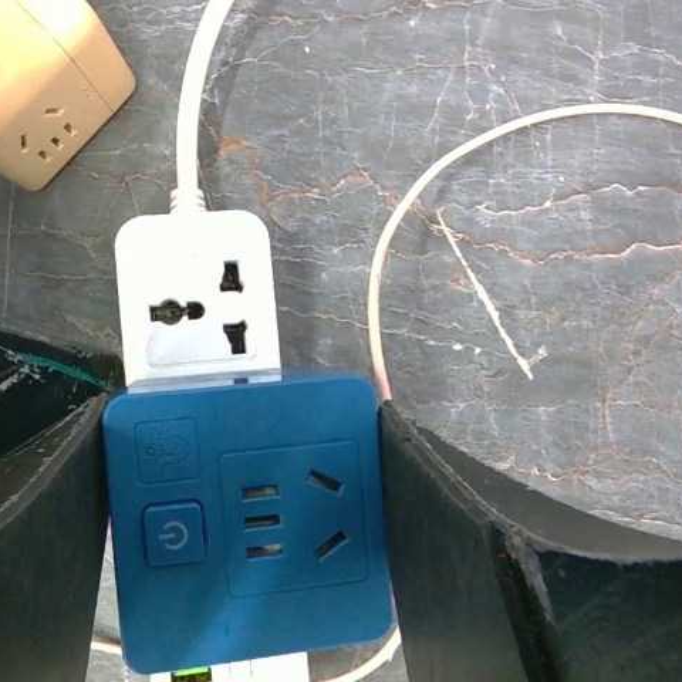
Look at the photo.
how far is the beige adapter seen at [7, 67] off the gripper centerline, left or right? 70 mm left, approximately.
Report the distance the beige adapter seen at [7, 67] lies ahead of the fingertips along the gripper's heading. 91 mm along the approach axis.
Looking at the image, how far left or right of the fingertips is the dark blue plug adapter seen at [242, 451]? From here, 1 mm left.
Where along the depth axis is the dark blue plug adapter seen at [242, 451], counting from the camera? Somewhere near 130 mm.
